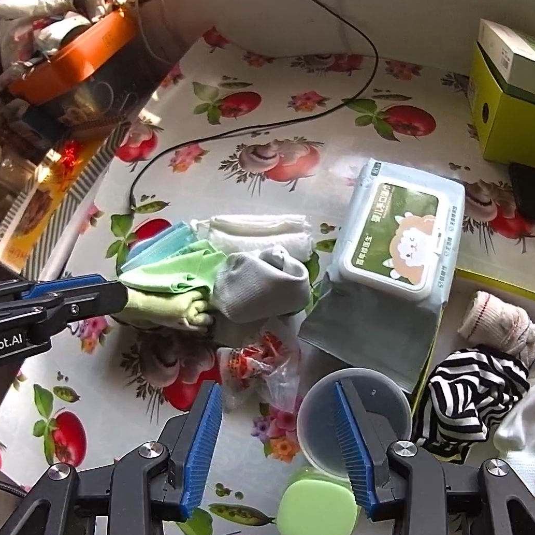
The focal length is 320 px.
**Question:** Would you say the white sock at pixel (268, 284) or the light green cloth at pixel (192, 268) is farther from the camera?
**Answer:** light green cloth

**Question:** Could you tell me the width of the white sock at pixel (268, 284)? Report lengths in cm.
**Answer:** 5.1

